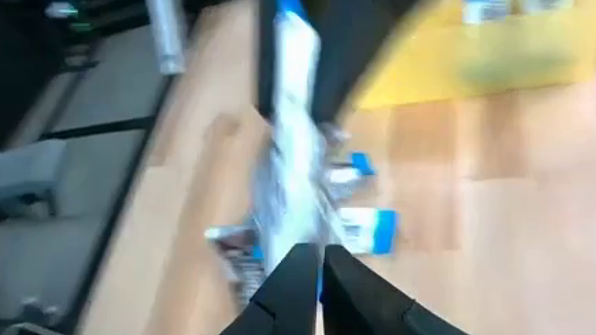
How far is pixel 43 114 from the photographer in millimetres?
2498

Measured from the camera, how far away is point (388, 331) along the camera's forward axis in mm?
65

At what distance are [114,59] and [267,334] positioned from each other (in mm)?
2840

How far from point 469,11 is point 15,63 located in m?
2.71

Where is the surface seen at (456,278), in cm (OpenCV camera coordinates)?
(9.1, 6.4, 25.3)

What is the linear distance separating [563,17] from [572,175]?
92 millimetres

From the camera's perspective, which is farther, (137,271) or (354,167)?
(137,271)

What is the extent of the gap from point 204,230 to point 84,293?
0.374 feet

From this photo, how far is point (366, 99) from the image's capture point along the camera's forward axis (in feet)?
1.14

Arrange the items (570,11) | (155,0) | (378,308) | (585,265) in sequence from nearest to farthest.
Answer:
(378,308) < (585,265) < (570,11) < (155,0)

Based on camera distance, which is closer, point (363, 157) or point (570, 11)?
point (570, 11)

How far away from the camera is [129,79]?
2388 millimetres

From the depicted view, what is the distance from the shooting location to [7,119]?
2.30 metres

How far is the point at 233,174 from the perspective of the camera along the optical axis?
369mm

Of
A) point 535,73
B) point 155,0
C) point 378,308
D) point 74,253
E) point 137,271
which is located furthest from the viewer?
point 155,0

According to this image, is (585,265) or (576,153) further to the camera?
(576,153)

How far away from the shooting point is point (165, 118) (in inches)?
17.75

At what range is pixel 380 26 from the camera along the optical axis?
0.420ft

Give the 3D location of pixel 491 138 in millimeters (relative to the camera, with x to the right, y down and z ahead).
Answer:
(128, -19, 299)

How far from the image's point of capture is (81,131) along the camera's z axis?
2.26 meters

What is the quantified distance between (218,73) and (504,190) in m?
0.30

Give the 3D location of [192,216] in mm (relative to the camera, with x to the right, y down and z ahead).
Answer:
(-86, 40, 357)

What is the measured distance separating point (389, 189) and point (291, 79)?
7.88 inches
